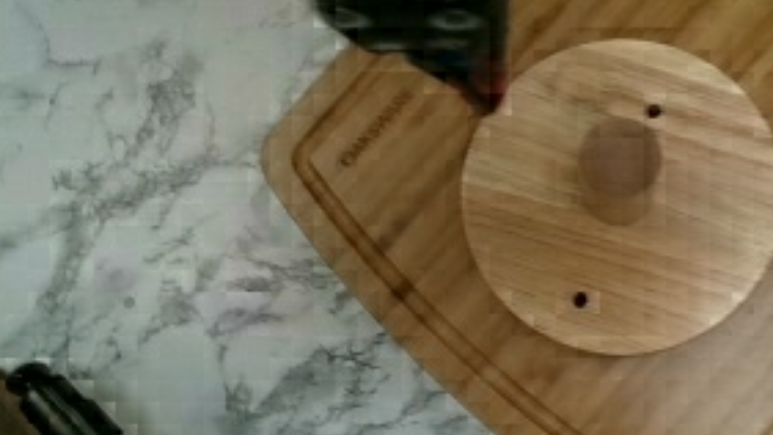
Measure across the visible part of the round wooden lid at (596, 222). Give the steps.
Physical span ~ 14.0 cm
Edges: (511, 308), (735, 84)
Apparent span = sqrt((735 - 511)**2 + (308 - 84)**2) = 317 px
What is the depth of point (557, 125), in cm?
38.3
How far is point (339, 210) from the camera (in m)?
0.42
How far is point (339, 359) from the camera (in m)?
0.43
